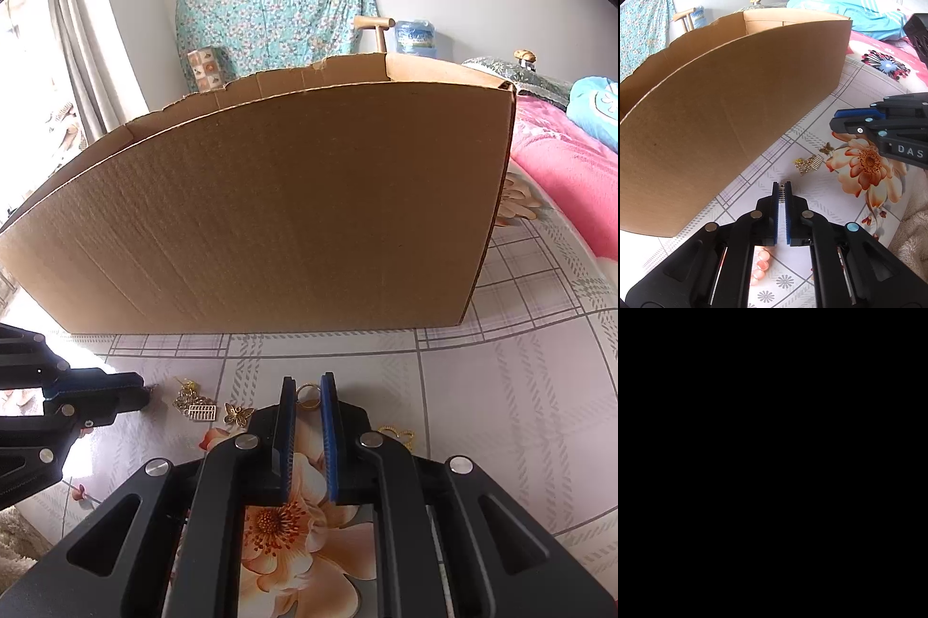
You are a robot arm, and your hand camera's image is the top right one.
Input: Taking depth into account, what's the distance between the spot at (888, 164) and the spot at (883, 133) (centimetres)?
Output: About 7.2 centimetres apart.
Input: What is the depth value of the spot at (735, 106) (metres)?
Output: The camera is 0.080 metres from the spot at (735, 106).
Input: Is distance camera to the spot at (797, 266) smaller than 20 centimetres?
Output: Yep
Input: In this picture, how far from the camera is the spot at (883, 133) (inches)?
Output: The depth is 3.3 inches.
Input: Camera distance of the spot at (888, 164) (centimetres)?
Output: 12.9 centimetres.
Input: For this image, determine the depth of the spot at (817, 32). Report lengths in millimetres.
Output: Maybe 77 millimetres.
